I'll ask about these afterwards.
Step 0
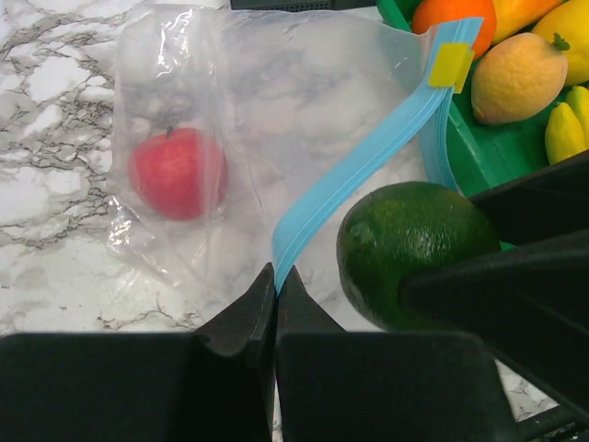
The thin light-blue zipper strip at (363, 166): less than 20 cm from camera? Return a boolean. True
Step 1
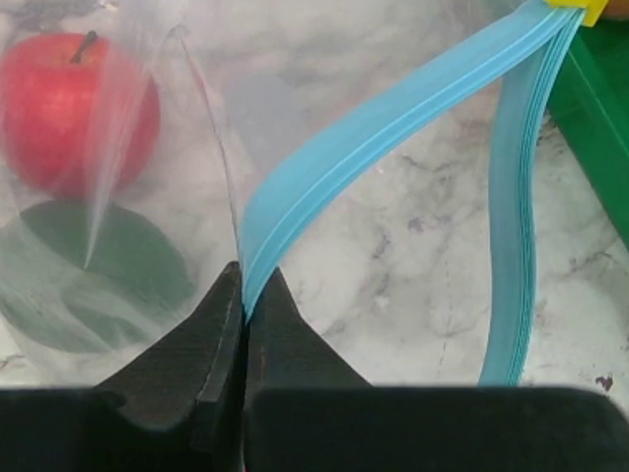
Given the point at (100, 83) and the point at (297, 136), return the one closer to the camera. The point at (100, 83).
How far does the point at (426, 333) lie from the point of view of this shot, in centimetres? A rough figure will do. Around 36 cm.
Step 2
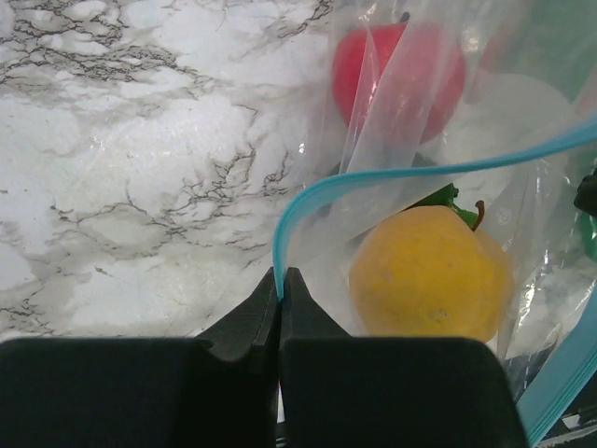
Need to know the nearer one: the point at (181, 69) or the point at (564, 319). The point at (181, 69).
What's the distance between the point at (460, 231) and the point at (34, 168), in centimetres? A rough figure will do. Around 27 cm.
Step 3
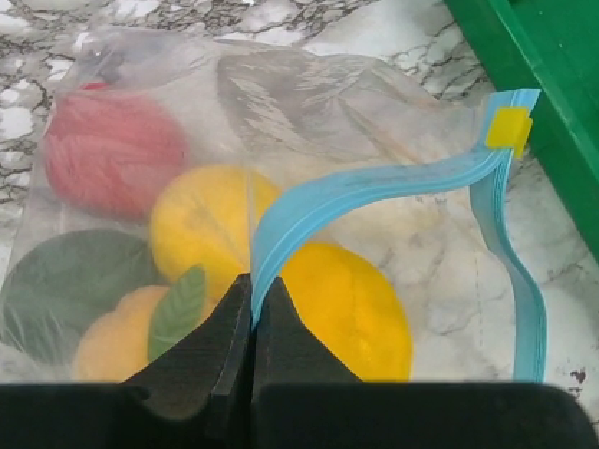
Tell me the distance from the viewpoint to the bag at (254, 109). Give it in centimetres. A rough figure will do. Around 36 cm.
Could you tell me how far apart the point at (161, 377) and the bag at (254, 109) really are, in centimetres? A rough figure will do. Around 29 cm.
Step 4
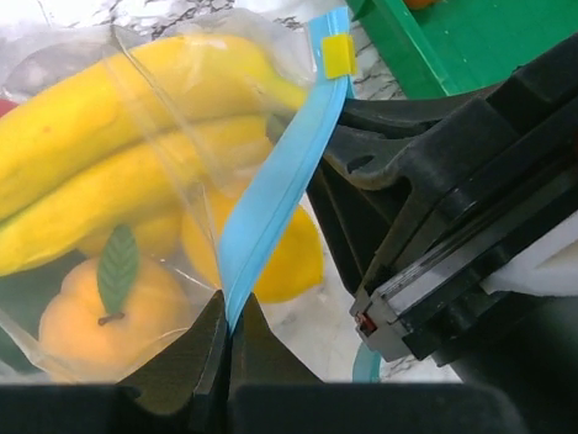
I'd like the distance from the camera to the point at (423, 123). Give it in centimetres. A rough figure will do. Around 14 cm.
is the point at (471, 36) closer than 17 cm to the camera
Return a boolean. False
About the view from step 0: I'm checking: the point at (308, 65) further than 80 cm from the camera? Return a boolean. False
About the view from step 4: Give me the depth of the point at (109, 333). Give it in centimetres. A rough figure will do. Around 21 cm.
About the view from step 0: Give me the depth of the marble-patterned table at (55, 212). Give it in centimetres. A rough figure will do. Around 33 cm.
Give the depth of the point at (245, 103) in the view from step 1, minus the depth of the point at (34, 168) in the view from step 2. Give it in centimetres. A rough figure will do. 10 cm.
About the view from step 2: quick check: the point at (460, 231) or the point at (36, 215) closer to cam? The point at (460, 231).
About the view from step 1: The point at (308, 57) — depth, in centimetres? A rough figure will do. Around 36 cm.
